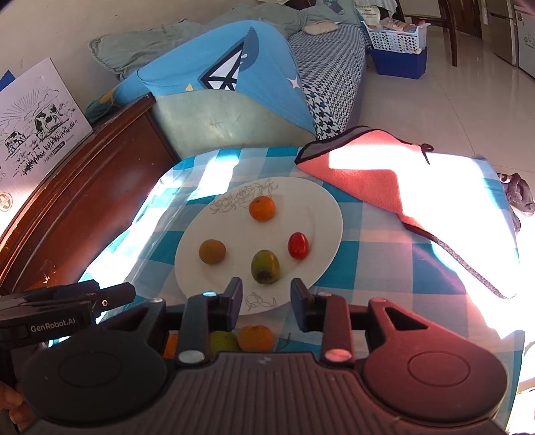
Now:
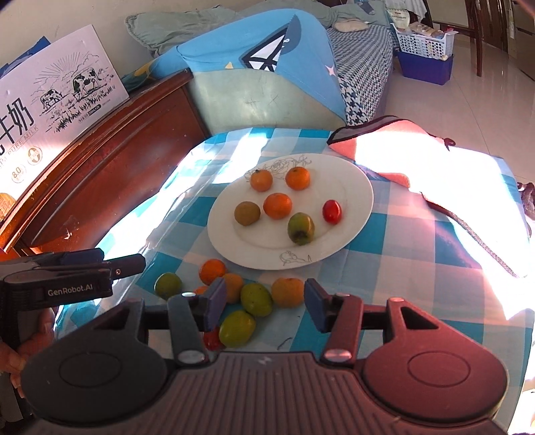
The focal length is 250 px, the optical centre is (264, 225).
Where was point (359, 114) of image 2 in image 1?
[330, 123]
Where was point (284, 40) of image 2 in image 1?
[242, 56]
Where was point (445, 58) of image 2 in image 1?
[418, 51]
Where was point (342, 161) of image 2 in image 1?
[309, 183]
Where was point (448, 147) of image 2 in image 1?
[426, 154]
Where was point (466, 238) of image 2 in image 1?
[447, 261]
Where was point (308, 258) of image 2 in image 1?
[273, 302]
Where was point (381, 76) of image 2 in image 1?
[354, 77]
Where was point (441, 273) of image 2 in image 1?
[419, 304]
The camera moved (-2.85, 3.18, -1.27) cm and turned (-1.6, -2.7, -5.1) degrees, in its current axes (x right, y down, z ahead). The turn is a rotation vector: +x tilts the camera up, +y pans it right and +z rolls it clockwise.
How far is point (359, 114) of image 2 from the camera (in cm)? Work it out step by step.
Same point in image 1: (330, 123)
Lens distortion: too large to triangulate
Depth by eye ≈ 47.7 cm
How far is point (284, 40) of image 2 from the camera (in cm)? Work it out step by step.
Same point in image 1: (242, 56)
Lens distortion: too large to triangulate
Depth by eye ≈ 32.6 cm
